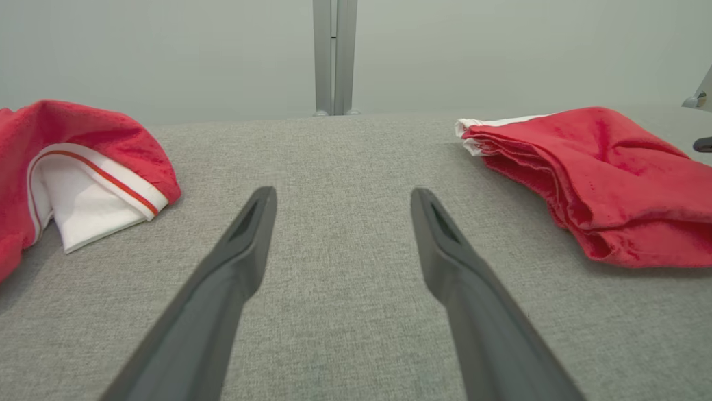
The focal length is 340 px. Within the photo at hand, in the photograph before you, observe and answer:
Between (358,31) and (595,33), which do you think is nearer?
(358,31)

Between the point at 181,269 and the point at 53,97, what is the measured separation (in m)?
0.64

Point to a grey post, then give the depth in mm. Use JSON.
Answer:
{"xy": [335, 27], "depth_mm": 606}

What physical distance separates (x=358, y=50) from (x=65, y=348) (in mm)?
627

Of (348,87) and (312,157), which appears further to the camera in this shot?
(348,87)

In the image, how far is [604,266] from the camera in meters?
0.21

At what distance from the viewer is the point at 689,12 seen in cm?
74.1

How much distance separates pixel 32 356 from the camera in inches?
5.75

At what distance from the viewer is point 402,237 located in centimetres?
21.9

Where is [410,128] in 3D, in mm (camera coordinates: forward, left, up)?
(360, -58, 78)

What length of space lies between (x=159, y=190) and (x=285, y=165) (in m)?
0.10

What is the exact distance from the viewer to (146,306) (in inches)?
6.71

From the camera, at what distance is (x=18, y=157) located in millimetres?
170

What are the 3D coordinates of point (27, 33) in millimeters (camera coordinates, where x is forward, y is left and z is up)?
(490, 560, 284)

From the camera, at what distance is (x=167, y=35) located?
547 mm

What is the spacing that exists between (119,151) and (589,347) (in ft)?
0.96

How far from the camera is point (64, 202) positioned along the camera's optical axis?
0.20m

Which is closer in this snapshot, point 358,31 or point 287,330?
point 287,330

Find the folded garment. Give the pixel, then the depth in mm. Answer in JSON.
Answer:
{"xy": [611, 185], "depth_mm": 207}
